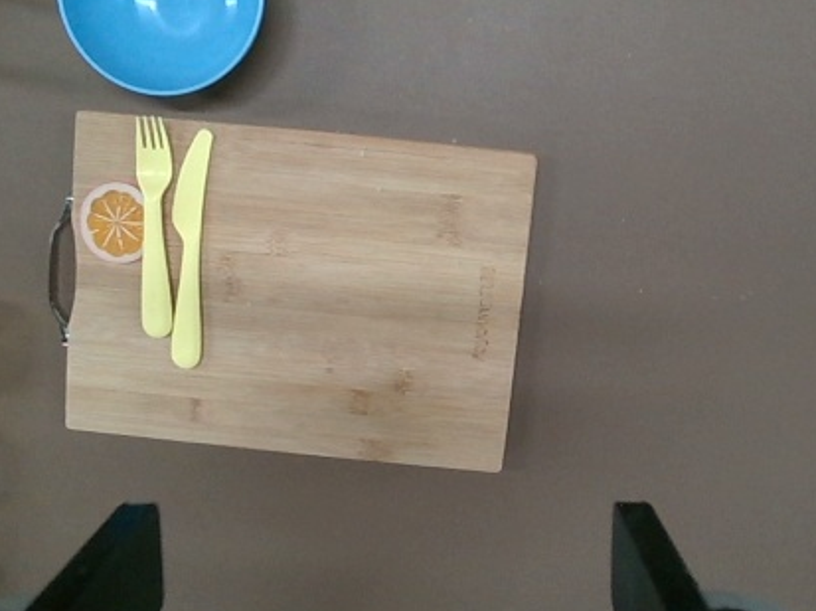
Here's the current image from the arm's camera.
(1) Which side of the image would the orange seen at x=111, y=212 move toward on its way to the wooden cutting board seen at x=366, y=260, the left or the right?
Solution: right
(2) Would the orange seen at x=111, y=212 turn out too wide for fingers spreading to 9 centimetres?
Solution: no
